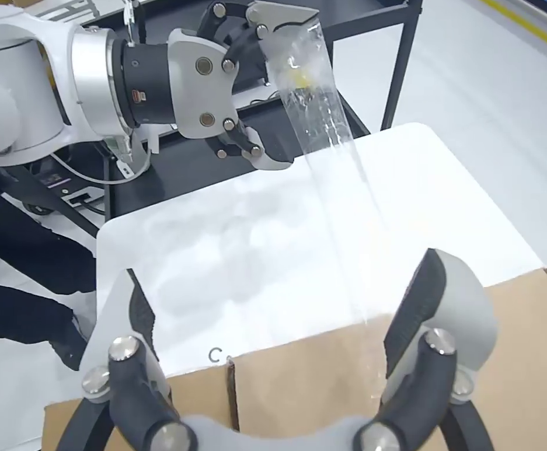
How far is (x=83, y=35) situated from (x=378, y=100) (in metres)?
1.437

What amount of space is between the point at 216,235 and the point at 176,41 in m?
0.270

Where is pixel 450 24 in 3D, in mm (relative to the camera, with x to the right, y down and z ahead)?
(1137, -1301, 1725)

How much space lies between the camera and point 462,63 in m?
1.503

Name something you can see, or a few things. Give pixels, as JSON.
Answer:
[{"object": "plastic wrap", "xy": [332, 166]}]

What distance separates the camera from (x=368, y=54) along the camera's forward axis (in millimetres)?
1591

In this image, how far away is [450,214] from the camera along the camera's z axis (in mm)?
391

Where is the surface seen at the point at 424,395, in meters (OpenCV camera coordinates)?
(0.034, 0.039, 0.060)

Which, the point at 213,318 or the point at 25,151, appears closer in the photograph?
the point at 25,151

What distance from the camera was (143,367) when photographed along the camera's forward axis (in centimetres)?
7.4

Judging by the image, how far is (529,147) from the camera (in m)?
1.171

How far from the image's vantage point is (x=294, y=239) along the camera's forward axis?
0.405 meters

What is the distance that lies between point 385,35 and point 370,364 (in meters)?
2.065

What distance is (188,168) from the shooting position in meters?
0.732

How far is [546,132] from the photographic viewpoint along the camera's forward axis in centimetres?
120.9

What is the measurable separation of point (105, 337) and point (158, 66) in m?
0.193

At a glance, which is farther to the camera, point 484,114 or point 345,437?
point 484,114

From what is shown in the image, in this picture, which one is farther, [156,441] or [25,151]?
[25,151]
